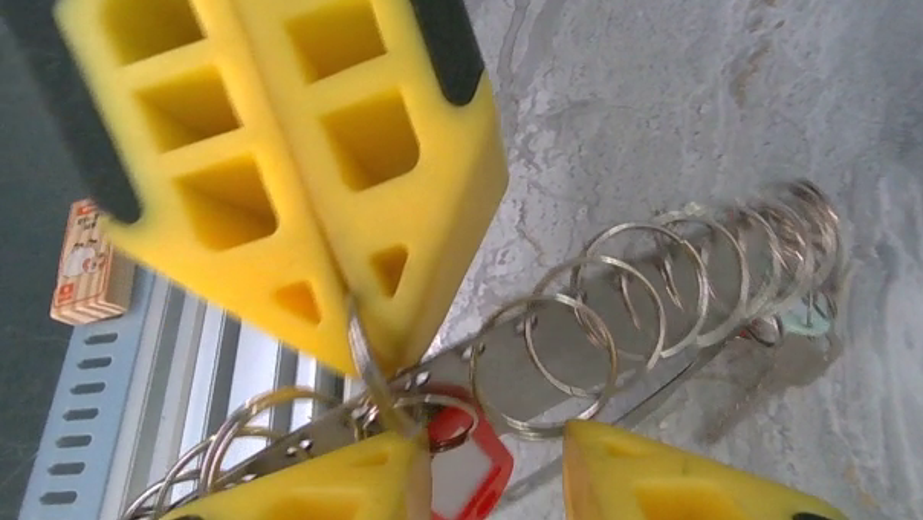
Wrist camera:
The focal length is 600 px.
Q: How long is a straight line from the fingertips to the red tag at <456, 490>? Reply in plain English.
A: The distance separating the red tag at <456, 490> from the fingertips is 0.013 m.
